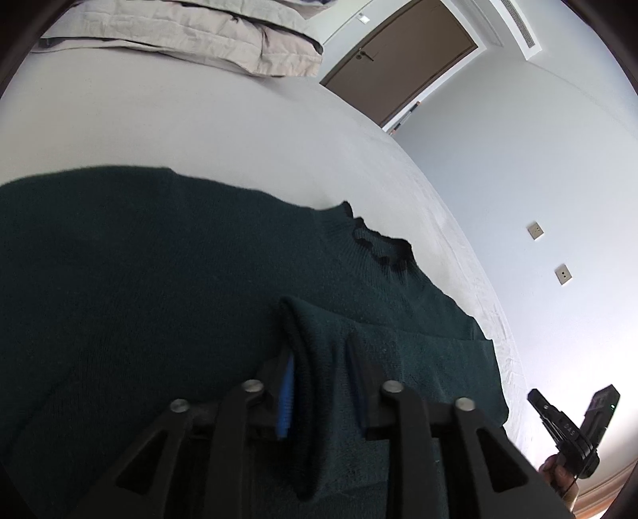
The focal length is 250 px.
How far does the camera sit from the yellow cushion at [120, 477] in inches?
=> not found
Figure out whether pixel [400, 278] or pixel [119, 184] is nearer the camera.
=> pixel [119, 184]
